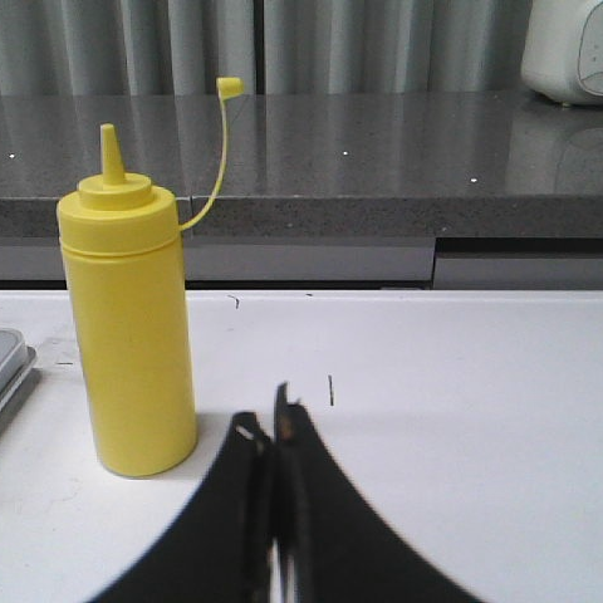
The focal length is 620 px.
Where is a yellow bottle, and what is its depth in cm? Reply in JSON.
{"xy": [119, 229], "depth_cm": 30.4}
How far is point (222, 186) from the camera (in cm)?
59.1
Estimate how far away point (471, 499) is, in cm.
34.9
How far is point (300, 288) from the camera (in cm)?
60.9
